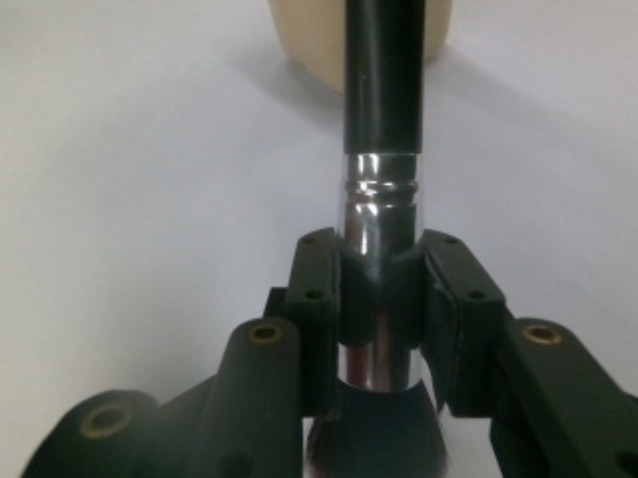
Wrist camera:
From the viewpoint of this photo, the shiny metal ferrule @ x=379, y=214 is 7.3 centimetres away.
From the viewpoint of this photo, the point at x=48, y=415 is 17.8 centimetres away.
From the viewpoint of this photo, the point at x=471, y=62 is 24.6 centimetres away.
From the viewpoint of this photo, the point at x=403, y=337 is 8.0 centimetres away.
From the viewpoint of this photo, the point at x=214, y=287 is 19.6 centimetres away.
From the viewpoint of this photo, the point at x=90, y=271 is 21.2 centimetres away.
